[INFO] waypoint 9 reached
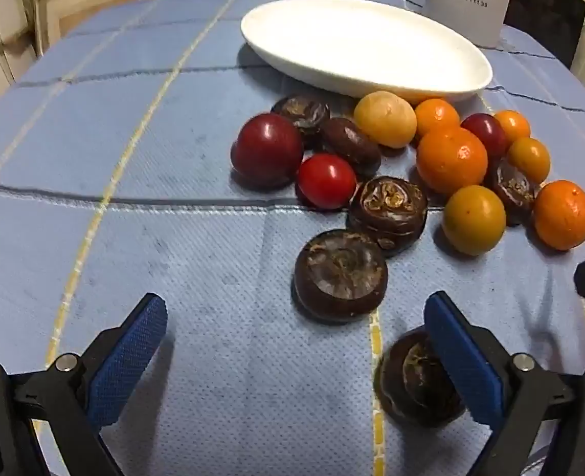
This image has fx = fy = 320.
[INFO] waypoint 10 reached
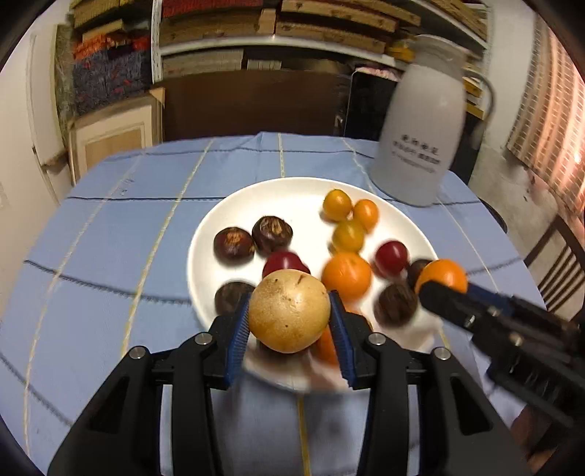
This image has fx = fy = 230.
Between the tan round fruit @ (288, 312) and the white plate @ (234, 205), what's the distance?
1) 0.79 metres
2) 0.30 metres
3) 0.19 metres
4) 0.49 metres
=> 3) 0.19 metres
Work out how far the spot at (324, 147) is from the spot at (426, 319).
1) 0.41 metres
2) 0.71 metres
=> 1) 0.41 metres
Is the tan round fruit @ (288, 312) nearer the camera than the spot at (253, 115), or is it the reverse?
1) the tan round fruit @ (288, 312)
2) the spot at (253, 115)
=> 1) the tan round fruit @ (288, 312)
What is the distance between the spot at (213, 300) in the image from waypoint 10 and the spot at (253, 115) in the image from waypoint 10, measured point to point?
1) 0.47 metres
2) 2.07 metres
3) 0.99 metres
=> 3) 0.99 metres
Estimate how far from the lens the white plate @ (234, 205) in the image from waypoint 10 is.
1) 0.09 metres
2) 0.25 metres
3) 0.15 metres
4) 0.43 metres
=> 2) 0.25 metres
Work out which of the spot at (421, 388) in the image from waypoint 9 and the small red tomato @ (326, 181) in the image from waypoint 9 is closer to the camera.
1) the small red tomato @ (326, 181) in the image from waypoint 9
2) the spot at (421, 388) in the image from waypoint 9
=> 2) the spot at (421, 388) in the image from waypoint 9
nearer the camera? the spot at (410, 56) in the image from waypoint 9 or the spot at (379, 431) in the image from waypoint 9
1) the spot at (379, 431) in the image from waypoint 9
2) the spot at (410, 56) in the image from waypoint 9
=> 1) the spot at (379, 431) in the image from waypoint 9
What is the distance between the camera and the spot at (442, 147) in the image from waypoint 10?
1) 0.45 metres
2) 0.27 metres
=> 2) 0.27 metres
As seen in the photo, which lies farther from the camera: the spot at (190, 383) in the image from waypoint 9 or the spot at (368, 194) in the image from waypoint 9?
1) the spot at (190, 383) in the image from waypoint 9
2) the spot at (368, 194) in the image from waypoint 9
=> 2) the spot at (368, 194) in the image from waypoint 9
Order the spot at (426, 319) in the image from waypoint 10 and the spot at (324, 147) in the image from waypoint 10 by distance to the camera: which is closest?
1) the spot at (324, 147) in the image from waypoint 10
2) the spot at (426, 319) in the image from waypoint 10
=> 2) the spot at (426, 319) in the image from waypoint 10
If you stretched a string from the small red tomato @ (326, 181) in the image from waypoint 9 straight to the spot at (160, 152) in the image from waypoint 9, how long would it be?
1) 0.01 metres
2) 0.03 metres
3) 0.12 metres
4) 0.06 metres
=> 3) 0.12 metres
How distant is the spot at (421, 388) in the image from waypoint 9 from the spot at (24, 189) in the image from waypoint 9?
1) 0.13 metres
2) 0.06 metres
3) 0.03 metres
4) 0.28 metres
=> 4) 0.28 metres
